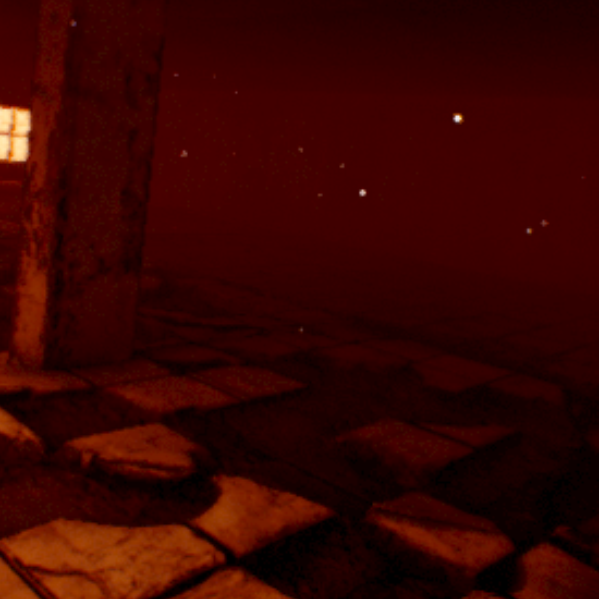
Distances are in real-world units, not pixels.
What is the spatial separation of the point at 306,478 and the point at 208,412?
0.77 meters

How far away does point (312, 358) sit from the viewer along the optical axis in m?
5.07

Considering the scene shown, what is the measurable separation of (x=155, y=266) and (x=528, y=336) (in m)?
4.15

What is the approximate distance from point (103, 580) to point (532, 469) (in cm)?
226

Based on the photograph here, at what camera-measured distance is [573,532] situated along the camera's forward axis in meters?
2.85

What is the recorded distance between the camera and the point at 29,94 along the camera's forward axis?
18.6 metres

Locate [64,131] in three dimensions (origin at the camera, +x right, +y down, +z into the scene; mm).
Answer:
(-1273, -921, 3734)

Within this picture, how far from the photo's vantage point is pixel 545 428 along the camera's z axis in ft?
14.0

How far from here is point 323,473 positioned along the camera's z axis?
323 cm

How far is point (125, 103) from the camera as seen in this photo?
3.95m

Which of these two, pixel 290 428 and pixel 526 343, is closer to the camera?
pixel 290 428

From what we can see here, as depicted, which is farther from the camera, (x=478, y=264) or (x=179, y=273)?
(x=478, y=264)

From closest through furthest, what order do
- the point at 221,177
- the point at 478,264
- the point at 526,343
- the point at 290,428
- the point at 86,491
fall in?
1. the point at 86,491
2. the point at 290,428
3. the point at 526,343
4. the point at 478,264
5. the point at 221,177

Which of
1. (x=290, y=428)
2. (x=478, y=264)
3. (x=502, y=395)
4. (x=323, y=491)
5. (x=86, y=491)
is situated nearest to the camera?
(x=86, y=491)

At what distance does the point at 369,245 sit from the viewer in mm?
11968

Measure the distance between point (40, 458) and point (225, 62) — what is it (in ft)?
26.1

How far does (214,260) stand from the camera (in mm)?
8598

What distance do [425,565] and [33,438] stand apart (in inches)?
66.9

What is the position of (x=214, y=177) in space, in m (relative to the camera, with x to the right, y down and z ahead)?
(-1.78, -2.62, 14.54)

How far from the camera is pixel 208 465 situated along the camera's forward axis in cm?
316

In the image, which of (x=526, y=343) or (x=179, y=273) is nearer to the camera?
(x=526, y=343)

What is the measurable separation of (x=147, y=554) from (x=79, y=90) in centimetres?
251

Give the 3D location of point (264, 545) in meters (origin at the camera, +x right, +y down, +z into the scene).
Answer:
(-0.12, 0.83, 2.50)
